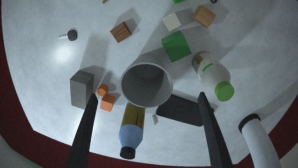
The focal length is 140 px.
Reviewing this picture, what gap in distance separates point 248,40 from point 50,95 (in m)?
0.579

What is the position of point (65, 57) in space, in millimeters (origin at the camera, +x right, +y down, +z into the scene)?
(-212, -66, 296)

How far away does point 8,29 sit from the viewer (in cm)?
24.3

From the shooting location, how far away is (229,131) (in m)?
0.413

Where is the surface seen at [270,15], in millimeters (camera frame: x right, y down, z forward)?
(295, -166, 210)

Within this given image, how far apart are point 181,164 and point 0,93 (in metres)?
2.845

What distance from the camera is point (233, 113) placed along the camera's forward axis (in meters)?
0.368

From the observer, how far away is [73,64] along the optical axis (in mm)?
306

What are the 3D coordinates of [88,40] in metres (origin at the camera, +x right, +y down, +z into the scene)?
(-0.135, -0.096, 0.274)

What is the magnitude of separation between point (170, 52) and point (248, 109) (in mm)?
337

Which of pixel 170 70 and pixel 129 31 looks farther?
pixel 170 70

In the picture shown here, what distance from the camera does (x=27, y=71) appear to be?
0.321 meters

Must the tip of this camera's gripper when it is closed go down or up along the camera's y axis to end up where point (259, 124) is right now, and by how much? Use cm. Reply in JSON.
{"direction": "down", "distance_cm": 11.8}

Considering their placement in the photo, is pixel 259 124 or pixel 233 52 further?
pixel 259 124

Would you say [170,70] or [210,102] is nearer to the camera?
[170,70]

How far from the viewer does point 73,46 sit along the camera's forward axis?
0.281 meters

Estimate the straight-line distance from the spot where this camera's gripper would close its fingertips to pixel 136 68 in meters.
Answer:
0.171

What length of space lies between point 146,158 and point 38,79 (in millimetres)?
506

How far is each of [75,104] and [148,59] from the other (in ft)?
0.735

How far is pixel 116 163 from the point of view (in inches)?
76.14

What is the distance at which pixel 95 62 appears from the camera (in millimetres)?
301

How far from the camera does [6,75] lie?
3.750 feet

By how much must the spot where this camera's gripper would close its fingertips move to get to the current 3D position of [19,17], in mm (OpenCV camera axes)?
(-368, -202, 91)

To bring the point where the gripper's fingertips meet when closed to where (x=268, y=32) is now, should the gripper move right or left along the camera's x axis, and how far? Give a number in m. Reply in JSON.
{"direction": "right", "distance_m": 0.302}

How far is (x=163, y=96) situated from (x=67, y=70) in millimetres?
258
